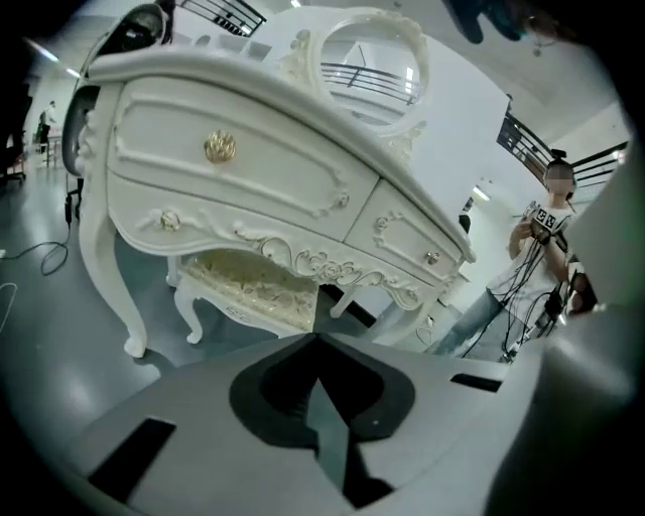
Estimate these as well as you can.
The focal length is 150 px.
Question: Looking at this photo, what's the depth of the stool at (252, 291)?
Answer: It's roughly 0.33 m from the lens.

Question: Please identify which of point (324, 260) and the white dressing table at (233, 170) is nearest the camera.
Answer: The white dressing table at (233, 170), by the look of it.

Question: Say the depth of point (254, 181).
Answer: It's about 0.16 m away.

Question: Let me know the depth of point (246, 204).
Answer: Close to 0.17 m.

